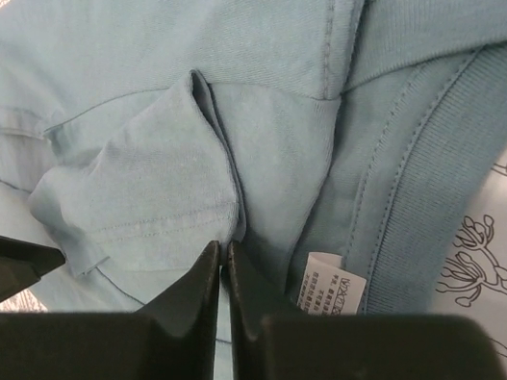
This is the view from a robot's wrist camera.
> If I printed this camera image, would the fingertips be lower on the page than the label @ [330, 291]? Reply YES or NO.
NO
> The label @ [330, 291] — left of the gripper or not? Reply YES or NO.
NO
